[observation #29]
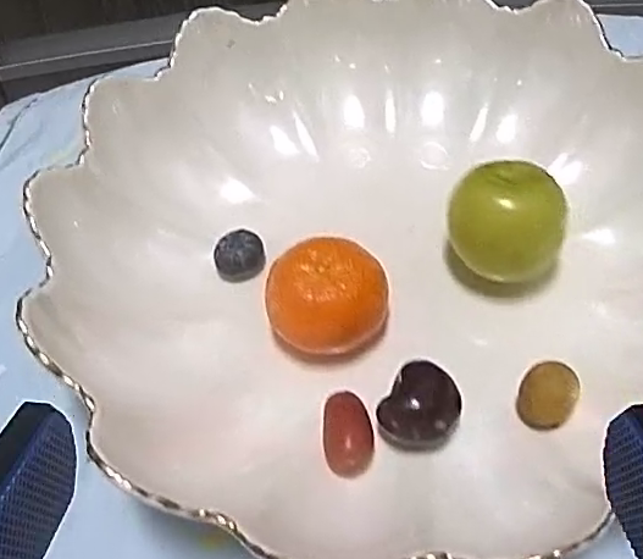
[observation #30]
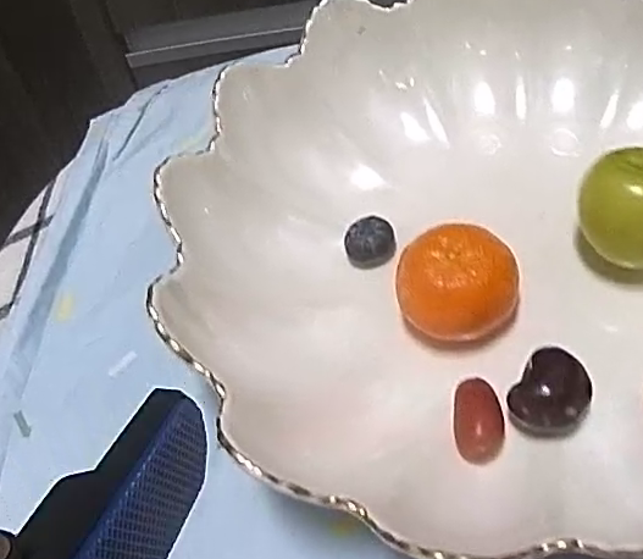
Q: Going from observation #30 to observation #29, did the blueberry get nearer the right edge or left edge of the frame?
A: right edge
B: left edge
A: B
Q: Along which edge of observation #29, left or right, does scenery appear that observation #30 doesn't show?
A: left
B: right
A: B
